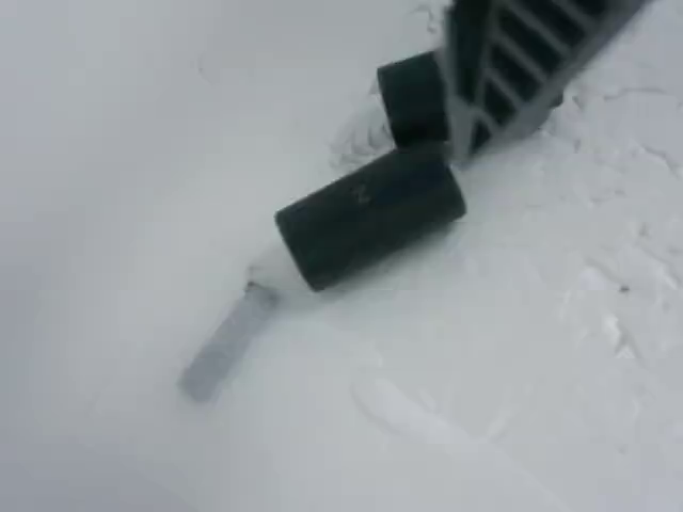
(1) What is the direct line distance between the surface at (209, 29) and the surface at (99, 86) (centimeters)? Answer in a sentence.
Solution: The vector from the surface at (209, 29) to the surface at (99, 86) has a length of 4.1 centimeters.
(2) How much distance lies between the surface at (86, 74) and the surface at (104, 66), point to point (centimeters)? Answer in a sentence.
Solution: The Euclidean distance from the surface at (86, 74) to the surface at (104, 66) measures 0.6 centimeters.
(3) Measure the surface at (196, 50) to the surface at (100, 73), straight line. Give it in centimeters. Answer in a sentence.
Solution: The straight-line distance between the surface at (196, 50) and the surface at (100, 73) is 3.2 centimeters.
(4) Quick one: depth of the surface at (142, 60) (centimeters)? Answer in a sentence.
Solution: In camera coordinates, the surface at (142, 60) has a depth of 15.6 centimeters.
(5) How far into the scene is the surface at (196, 50), counting from the camera (centimeters)? Answer in a sentence.
Solution: Relative to the camera, the surface at (196, 50) sits at a depth of 15.6 centimeters.
(6) What distance is the surface at (99, 86) from the camera at (centimeters)? Answer in a sentence.
Solution: Along the camera's viewing axis, the surface at (99, 86) is 15.7 centimeters out.
(7) How far does the camera sit from the surface at (100, 73) (centimeters)? Answer in a sentence.
Solution: The picture puts the surface at (100, 73) at a depth of 15.6 centimeters.
